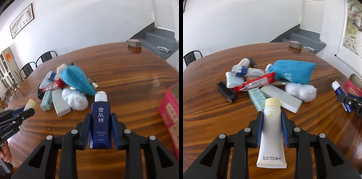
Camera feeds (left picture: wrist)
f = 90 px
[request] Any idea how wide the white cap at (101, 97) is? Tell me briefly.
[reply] I'd put it at 0.019 m.
